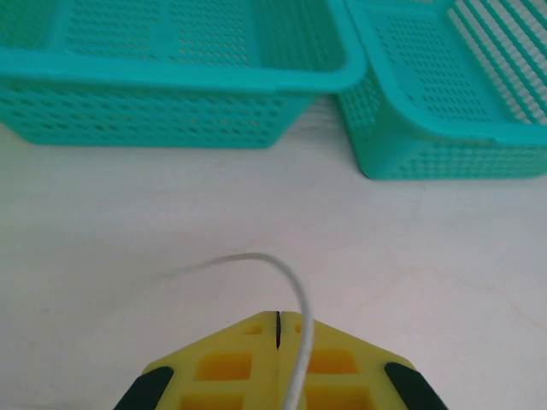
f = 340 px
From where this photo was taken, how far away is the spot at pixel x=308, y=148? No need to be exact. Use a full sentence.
The photo places the spot at pixel x=308, y=148 at a depth of 12 inches.

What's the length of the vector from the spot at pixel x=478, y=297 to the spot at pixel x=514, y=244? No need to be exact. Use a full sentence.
In the real scene, the spot at pixel x=478, y=297 and the spot at pixel x=514, y=244 are separated by 3 inches, point to point.

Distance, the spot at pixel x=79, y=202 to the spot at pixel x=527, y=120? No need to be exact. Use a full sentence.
Measured in 3D, the distance from the spot at pixel x=79, y=202 to the spot at pixel x=527, y=120 is 17 inches.

